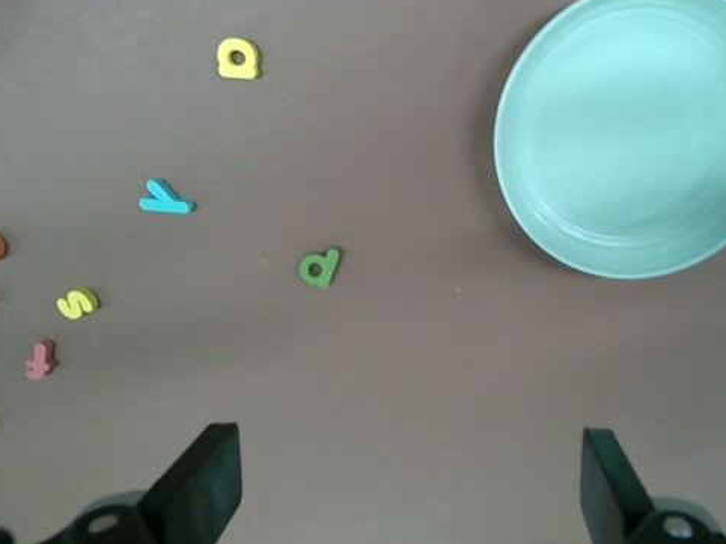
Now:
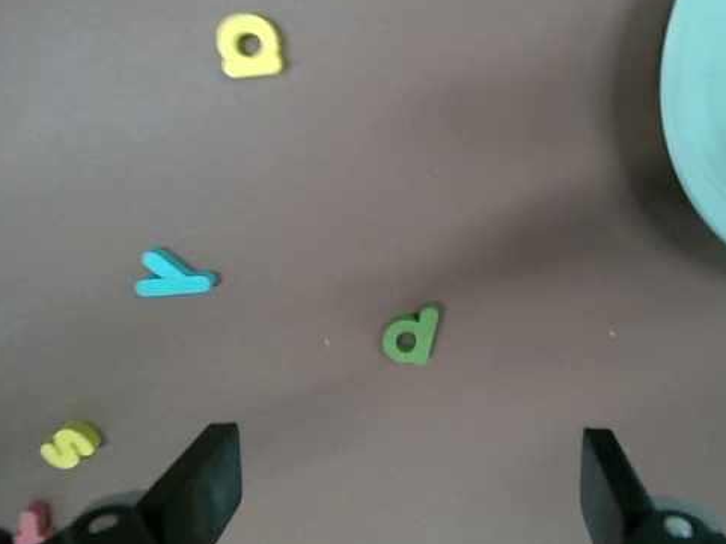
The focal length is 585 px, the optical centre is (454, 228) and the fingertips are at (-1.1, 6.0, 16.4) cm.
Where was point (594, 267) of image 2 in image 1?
[450, 241]
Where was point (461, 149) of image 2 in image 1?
[369, 147]
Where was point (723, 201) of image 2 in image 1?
[536, 217]
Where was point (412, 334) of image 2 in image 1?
[319, 265]
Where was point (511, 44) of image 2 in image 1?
[410, 85]
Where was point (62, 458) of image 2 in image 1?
[70, 311]
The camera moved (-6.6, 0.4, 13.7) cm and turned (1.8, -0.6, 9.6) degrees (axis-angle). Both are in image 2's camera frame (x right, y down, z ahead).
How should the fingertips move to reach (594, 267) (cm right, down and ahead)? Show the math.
Same point in image 1: (450, 241)
Lens distortion: small
With the camera's turn undone = (450, 241) rotated by (-1.8, 0.6, -9.6) degrees = (460, 259)
Parallax in x = 460 − 594 = -134 px
Pixels from centre = 460 − 454 = 6 px
Depth = (focal length × move right − pixels from centre × move ahead) ÷ parallax = (585 × (-6.6) − 6 × 13.7) ÷ (-134) = (-3861 − 82.2) ÷ (-134) = -3943.2 ÷ (-134) = 29.4 cm
Right of the camera = (x − centre x) × depth ÷ focal length = (594 − 454) × 29.4 ÷ 585 = 7.0 cm
Down from the camera = (y − centre y) × depth ÷ focal length = (267 − 228) × 29.4 ÷ 585 = 2.0 cm
Offset = (right, down, depth) − fingertips = (7.0, 2.0, 29.4) − (-1.1, 6.0, 16.4) = (8.1, -4.0, 13.0) cm
Between the fingers? no
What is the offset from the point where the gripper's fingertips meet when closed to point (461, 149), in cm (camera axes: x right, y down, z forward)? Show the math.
Same point in image 1: (369, 147)
Lens distortion: small
With the camera's turn undone = (369, 147) rotated by (-1.8, 0.6, -9.6) degrees = (365, 180)
Parallax in x = 365 − 461 = -96 px
Pixels from centre = 365 − 454 = -89 px
Depth = (focal length × move right − pixels from centre × move ahead) ÷ parallax = (585 × (-6.6) − (-89) × 13.7) ÷ (-96) = (-3861 − (-1219.3)) ÷ (-96) = -2641.7 ÷ (-96) = 27.5 cm
Right of the camera = (x − centre x) × depth ÷ focal length = (461 − 454) × 27.5 ÷ 585 = 0.3 cm
Down from the camera = (y − centre y) × depth ÷ focal length = (149 − 228) × 27.5 ÷ 585 = -3.7 cm
Offset = (right, down, depth) − fingertips = (0.3, -3.7, 27.5) − (-1.1, 6.0, 16.4) = (1.4, -9.7, 11.1) cm
Between the fingers? no
